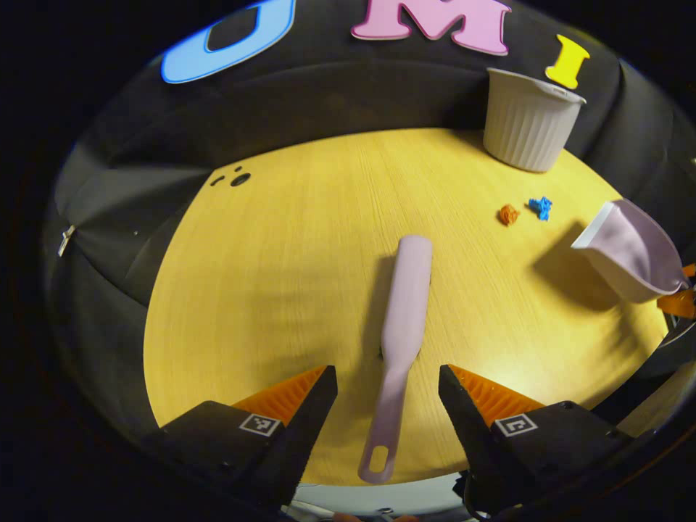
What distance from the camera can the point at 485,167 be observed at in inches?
14.35

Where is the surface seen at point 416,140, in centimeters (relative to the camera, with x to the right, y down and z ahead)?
(14.7, -32.0, 45.3)

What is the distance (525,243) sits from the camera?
0.828 feet

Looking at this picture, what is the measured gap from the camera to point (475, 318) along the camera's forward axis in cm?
21.2

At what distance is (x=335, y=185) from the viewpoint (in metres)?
0.381

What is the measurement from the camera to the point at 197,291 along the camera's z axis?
297 mm

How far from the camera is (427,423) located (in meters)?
0.159

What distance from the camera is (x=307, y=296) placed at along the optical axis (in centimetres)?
26.5

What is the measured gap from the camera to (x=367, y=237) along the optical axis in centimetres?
30.2

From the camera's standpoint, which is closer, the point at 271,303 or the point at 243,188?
the point at 271,303

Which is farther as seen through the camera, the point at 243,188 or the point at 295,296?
the point at 243,188

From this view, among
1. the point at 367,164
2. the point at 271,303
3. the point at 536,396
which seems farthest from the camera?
the point at 367,164

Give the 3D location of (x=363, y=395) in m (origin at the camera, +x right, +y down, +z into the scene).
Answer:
(0.010, 0.146, 0.188)

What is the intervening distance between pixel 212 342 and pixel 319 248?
7.98 inches

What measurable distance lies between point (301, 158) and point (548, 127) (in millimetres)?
515

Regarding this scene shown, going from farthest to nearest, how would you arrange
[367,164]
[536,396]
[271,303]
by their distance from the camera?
[367,164], [271,303], [536,396]

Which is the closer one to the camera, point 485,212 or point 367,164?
point 485,212

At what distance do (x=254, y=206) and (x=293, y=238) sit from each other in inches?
5.39

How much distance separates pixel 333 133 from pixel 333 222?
13.29 inches

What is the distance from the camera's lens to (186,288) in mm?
304

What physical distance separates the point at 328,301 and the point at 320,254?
7.5cm

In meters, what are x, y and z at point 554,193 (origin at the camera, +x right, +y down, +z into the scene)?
(0.396, -0.158, 0.300)

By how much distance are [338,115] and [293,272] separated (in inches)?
16.47
